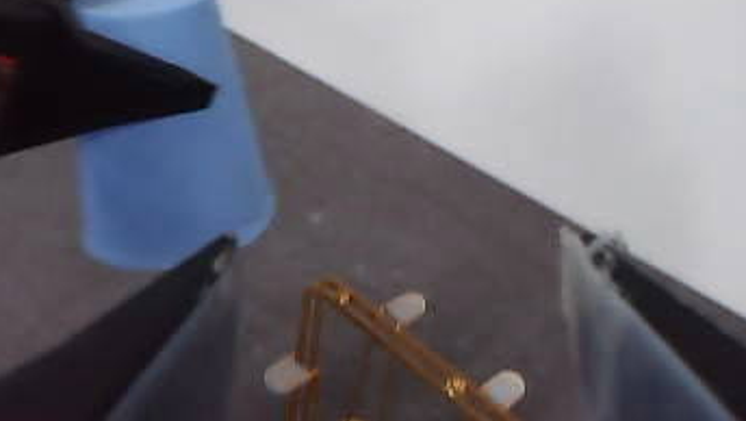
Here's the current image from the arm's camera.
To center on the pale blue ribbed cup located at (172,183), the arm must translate left.
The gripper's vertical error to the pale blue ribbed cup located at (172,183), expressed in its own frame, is 11.5 centimeters down.
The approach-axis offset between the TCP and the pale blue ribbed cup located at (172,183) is 24.1 centimeters.
